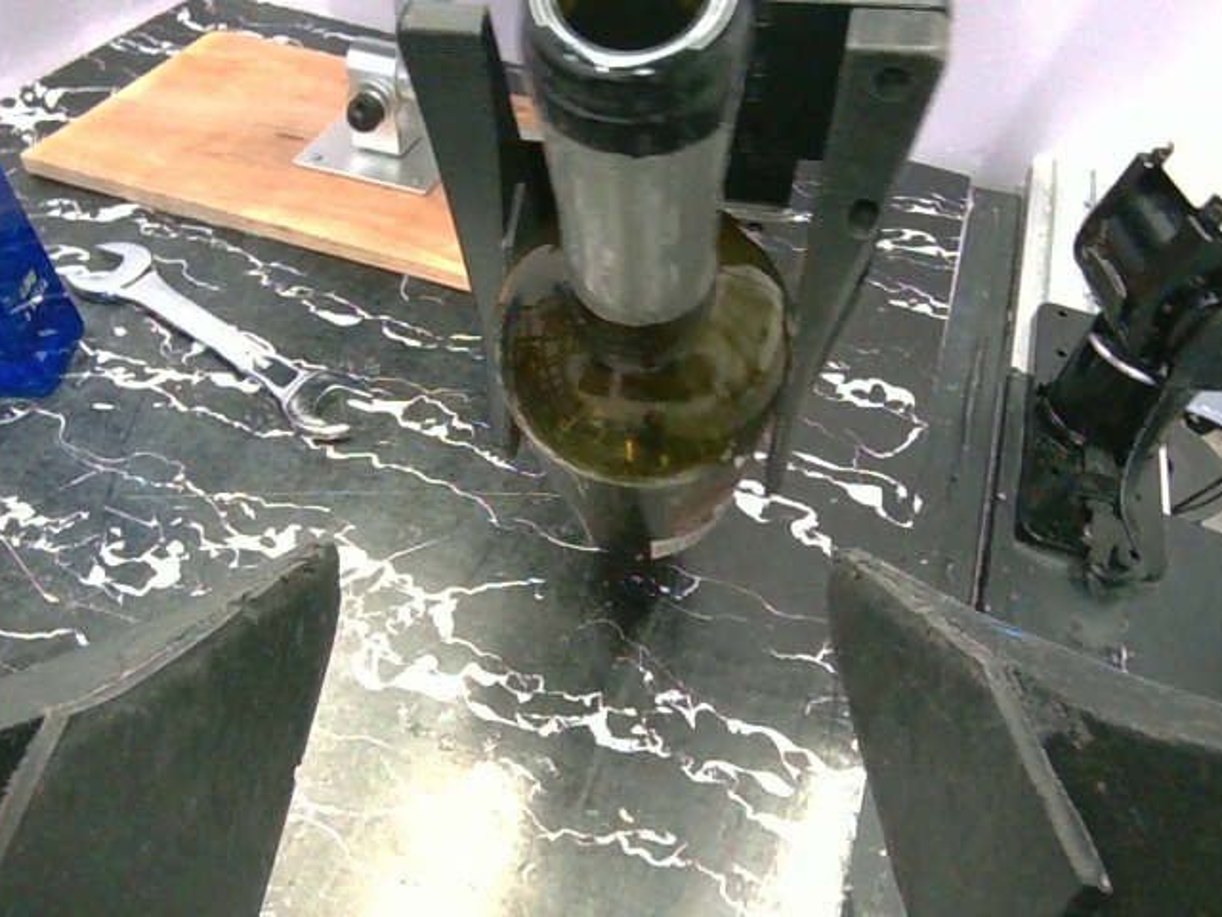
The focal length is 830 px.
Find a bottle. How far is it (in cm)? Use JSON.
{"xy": [646, 304], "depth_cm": 15.5}
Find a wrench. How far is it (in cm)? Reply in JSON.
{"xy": [128, 285], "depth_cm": 48.6}
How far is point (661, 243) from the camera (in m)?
0.133
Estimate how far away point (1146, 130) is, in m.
0.607
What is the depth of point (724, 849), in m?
0.313
